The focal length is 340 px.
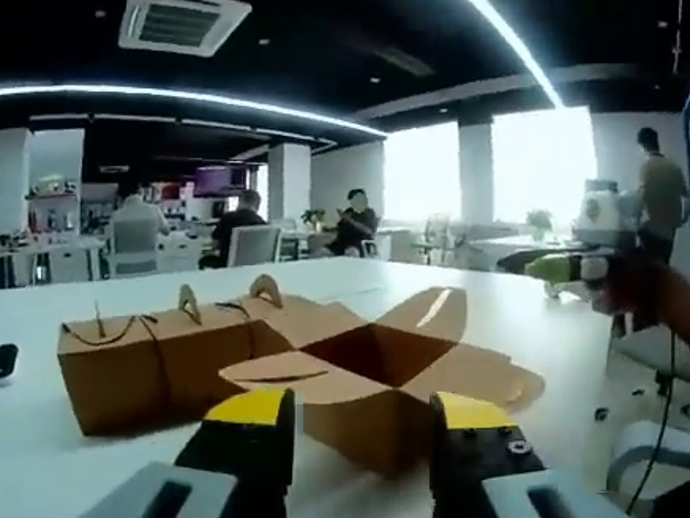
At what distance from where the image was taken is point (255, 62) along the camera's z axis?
2.987m

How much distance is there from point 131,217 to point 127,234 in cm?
14.8

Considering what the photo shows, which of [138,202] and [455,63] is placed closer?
[138,202]

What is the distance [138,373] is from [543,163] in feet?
15.929

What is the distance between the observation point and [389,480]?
0.204m

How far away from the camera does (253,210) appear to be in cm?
255.0

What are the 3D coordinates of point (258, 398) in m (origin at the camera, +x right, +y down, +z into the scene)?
(-0.029, 0.047, 0.103)

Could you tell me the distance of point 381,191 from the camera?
5609 millimetres

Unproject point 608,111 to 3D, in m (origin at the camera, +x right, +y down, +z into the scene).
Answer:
(3.492, -1.905, 3.057)

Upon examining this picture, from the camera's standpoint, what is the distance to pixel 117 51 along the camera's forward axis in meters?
2.124

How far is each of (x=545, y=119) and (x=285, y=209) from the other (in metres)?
4.523

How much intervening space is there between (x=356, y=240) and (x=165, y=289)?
3171mm

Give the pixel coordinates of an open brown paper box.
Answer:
(368, 381)

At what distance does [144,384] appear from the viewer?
0.812 ft

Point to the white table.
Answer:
(13,452)

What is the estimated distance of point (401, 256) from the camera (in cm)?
511.7

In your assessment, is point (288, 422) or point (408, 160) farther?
point (408, 160)

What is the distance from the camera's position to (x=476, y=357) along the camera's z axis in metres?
0.233

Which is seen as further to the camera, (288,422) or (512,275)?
(512,275)
